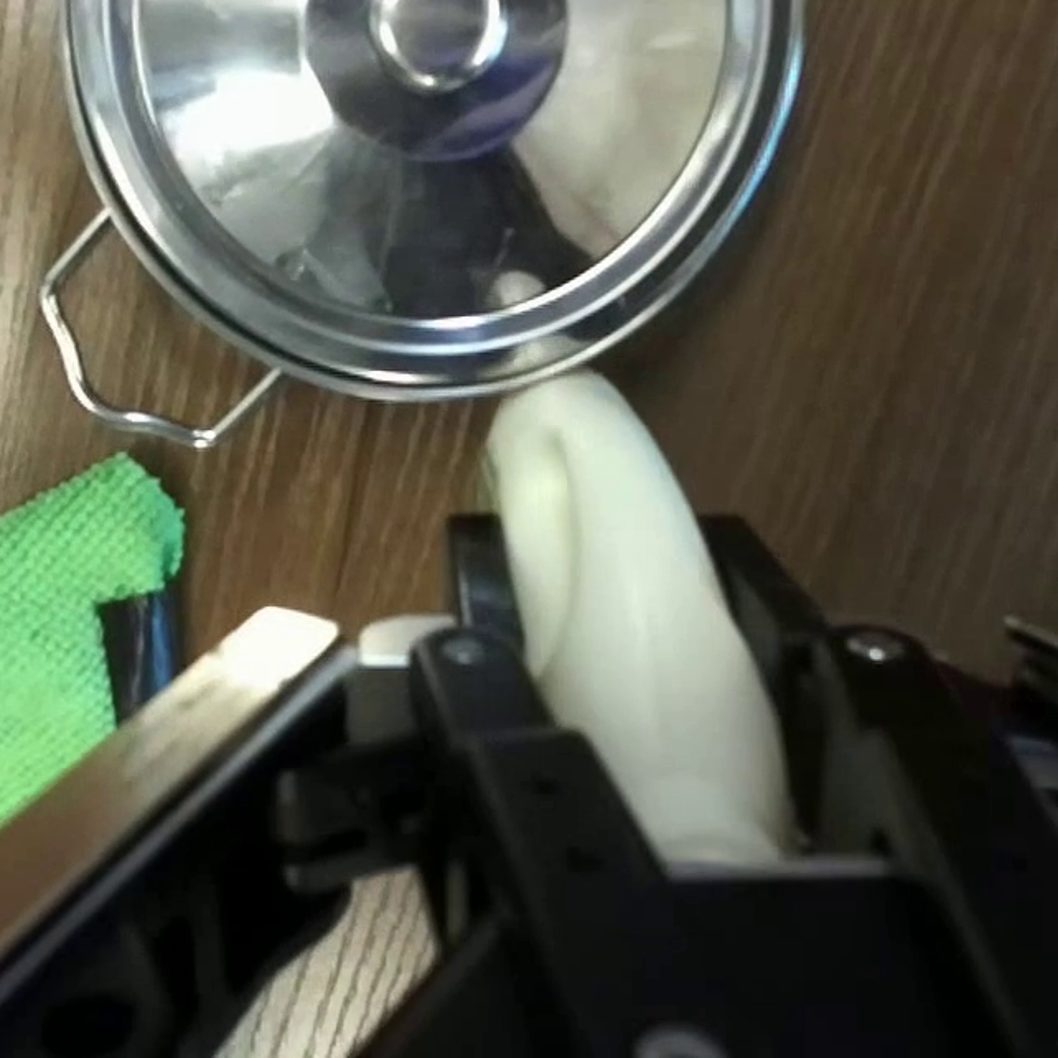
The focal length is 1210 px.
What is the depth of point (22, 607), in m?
0.206
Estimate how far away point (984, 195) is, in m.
0.203
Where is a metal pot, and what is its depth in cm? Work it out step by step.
Pixel: (434, 83)
Edge pixels: (84, 159), (770, 159)
Size in the image = 770 - 84 = 686 px
Actual size: about 9.6 cm
Distance = focal length * actual size / size in the image = 1210 * 9.6 / 686 = 16.9 cm
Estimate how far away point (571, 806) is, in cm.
9.5
